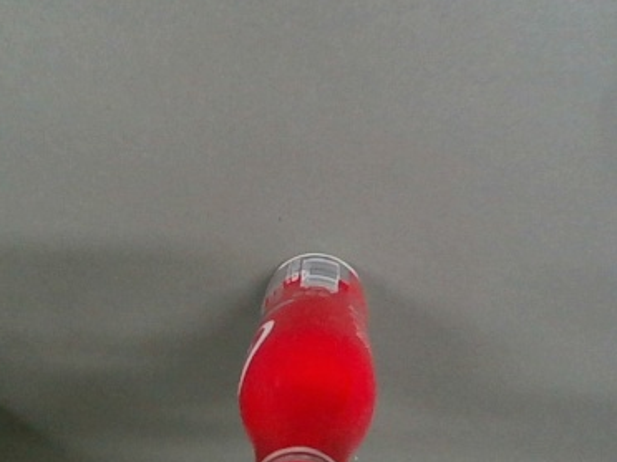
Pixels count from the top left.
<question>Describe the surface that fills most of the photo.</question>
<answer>A plain, smooth grey surface</answer>
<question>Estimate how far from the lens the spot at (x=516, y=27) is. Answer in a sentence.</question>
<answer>From the lens, the spot at (x=516, y=27) is about 12.1 inches away.</answer>
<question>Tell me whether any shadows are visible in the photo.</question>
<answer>Yes, there are shadows.</answer>
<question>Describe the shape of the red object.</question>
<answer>Rounded and curvy, like a bottle</answer>
